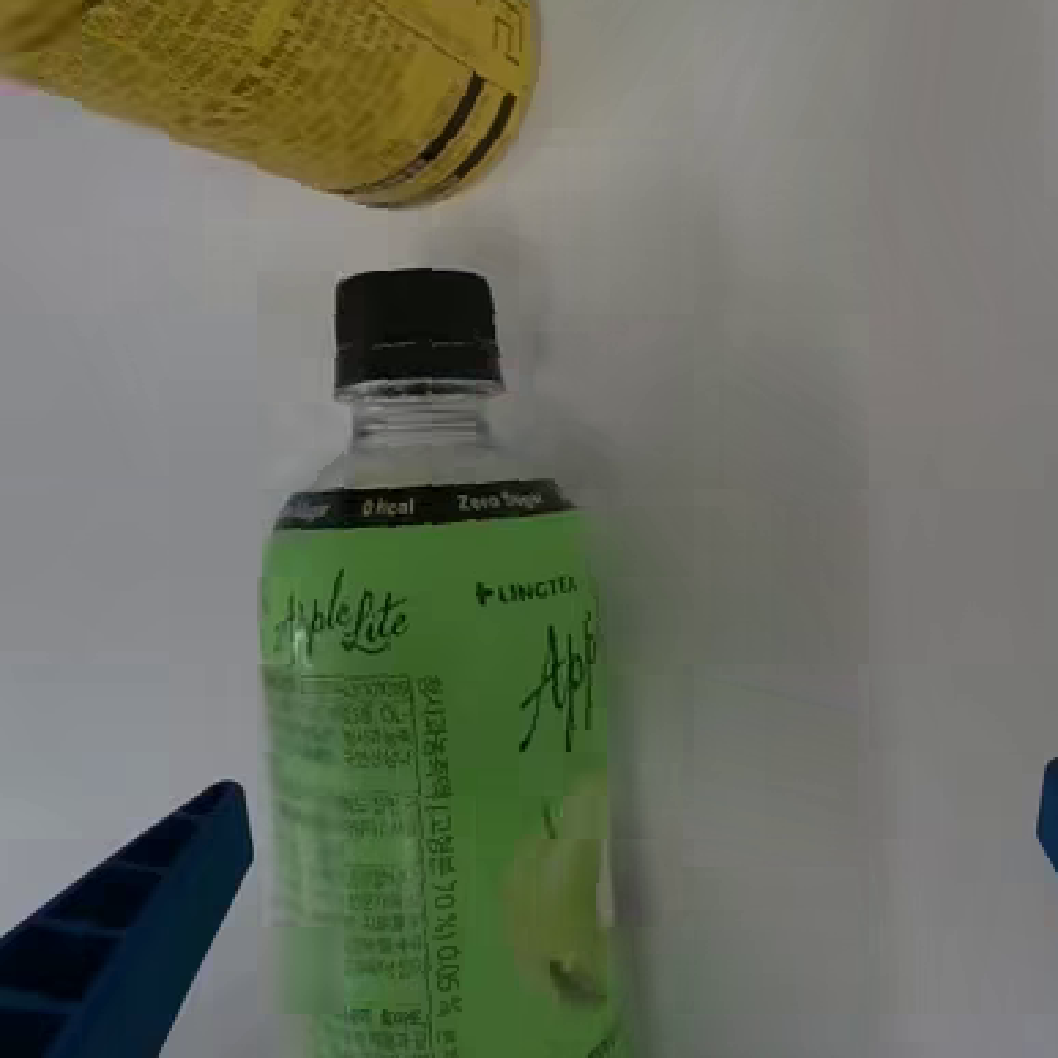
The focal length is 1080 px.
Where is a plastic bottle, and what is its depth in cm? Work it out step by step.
Position in the image: (452, 873)
Edge pixels: (275, 832), (608, 809)
Size in pixels = sqrt((608 - 275)^2 + (832 - 809)^2) = 334 px
Real size: about 6.0 cm
Depth = focal length * real size / size in pixels = 1080 * 6.0 / 334 = 19.4 cm
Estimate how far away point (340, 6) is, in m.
0.17
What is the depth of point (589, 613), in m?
0.20
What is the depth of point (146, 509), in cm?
27.2
